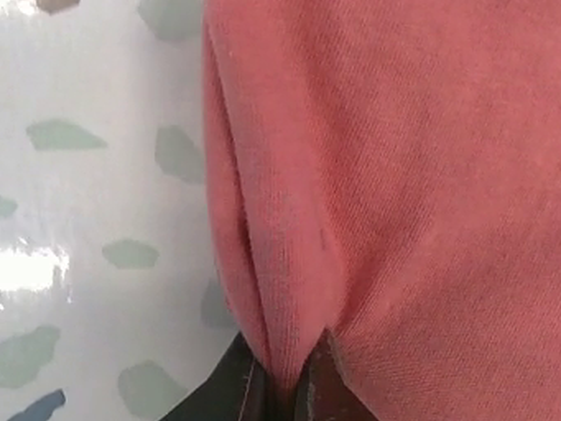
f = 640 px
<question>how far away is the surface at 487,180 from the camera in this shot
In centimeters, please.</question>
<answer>About 14.6 cm.</answer>
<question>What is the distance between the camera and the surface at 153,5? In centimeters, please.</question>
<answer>About 13.2 cm.</answer>
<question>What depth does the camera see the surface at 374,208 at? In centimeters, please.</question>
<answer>About 14.4 cm.</answer>
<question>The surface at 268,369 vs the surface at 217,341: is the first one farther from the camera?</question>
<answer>Nope.</answer>
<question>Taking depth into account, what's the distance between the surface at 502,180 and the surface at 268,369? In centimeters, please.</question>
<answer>About 7.2 cm.</answer>
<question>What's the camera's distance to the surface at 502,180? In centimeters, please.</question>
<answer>About 14.6 cm.</answer>
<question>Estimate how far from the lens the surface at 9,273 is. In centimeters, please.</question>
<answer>About 14.0 cm.</answer>
